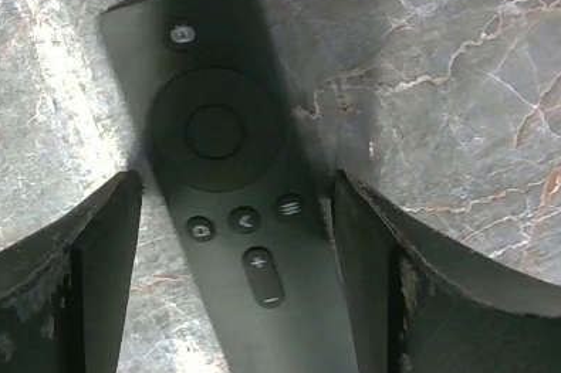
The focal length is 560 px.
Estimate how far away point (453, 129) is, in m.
0.147
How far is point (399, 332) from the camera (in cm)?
8.9
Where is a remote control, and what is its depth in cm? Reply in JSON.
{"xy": [192, 54], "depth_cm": 13.5}
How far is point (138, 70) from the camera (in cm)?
13.7
